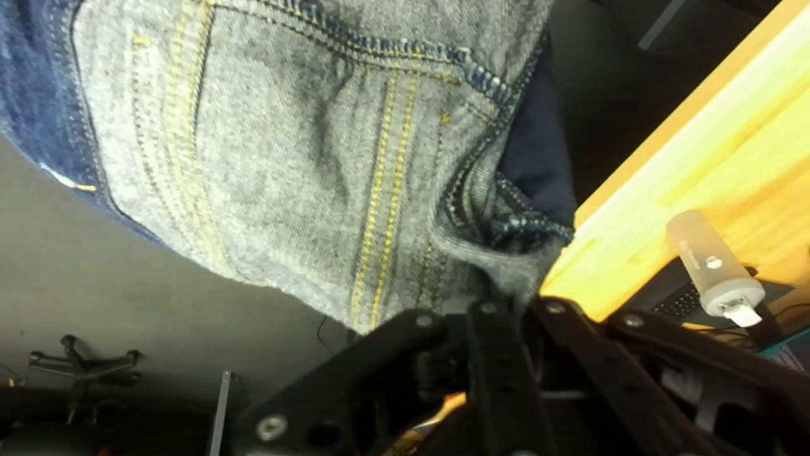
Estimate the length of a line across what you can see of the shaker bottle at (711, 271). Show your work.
Real size: about 22.4 cm
Edges: (669, 221), (755, 324)
Apparent size = sqrt((755 - 669)^2 + (324 - 221)^2) = 134 px
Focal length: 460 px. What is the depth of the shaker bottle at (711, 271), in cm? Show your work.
Depth = focal length * real size / apparent size = 460 * 22.4 / 134 = 76.9 cm
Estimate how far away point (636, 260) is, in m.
0.989
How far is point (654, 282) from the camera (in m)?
1.027
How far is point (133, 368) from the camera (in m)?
3.103
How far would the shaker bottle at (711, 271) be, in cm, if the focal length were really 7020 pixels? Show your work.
Depth = focal length * real size / apparent size = 7020 * 22.4 / 134 = 1173.5 cm
